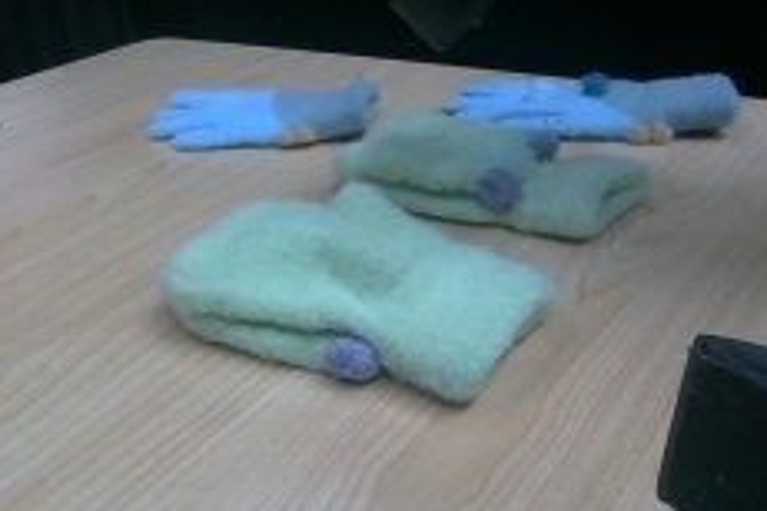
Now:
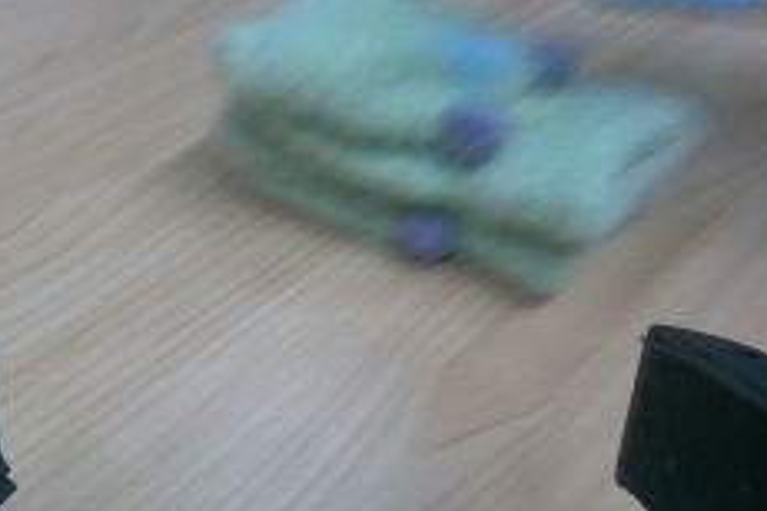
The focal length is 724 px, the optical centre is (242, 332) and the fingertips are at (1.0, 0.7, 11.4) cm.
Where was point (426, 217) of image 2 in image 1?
[352, 342]
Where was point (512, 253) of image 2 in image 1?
[430, 367]
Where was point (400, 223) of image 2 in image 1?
[330, 350]
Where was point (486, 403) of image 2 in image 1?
[419, 504]
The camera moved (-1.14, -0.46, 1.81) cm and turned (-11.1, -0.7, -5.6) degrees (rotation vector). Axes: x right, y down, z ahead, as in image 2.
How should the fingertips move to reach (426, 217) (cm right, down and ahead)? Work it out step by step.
Same point in image 1: (352, 342)
Lens distortion: small
Corrected for the turn = (352, 342) rotated by (11.1, 0.7, 5.6) degrees = (368, 212)
Shift in x = 368 − 426 = -58 px
Pixels from centre = 368 − 242 = 126 px
Depth = (focal length × move right − pixels from centre × move ahead) ÷ shift = (724 × (-1.14) − 126 × 1.81) ÷ (-58) = (-825.36 − 228.06) ÷ (-58) = -1053.42 ÷ (-58) = 18.2 cm
Right of the camera = (x − centre x) × depth ÷ focal length = (426 − 242) × 18.2 ÷ 724 = 4.6 cm
Down from the camera = (y − centre y) × depth ÷ focal length = (217 − 332) × 18.2 ÷ 724 = -2.9 cm
Offset = (right, down, depth) − fingertips = (4.6, -2.9, 18.2) − (1.0, 0.7, 11.4) = (3.6, -3.6, 6.8) cm
Between the fingers? no
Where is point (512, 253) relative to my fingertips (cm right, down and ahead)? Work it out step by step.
Same point in image 1: (430, 367)
Lens distortion: small
Corrected for the turn = (430, 367) rotated by (11.1, 0.7, 5.6) degrees = (443, 245)
Shift in x = 443 − 512 = -69 px
Pixels from centre = 443 − 242 = 201 px
Depth = (focal length × move right − pixels from centre × move ahead) ÷ shift = (724 × (-1.14) − 201 × 1.81) ÷ (-69) = (-825.36 − 363.81) ÷ (-69) = -1189.17 ÷ (-69) = 17.2 cm
Right of the camera = (x − centre x) × depth ÷ focal length = (512 − 242) × 17.2 ÷ 724 = 6.4 cm
Down from the camera = (y − centre y) × depth ÷ focal length = (253 − 332) × 17.2 ÷ 724 = -1.9 cm
Offset = (right, down, depth) − fingertips = (6.4, -1.9, 17.2) − (1.0, 0.7, 11.4) = (5.4, -2.6, 5.8) cm
Between the fingers? no
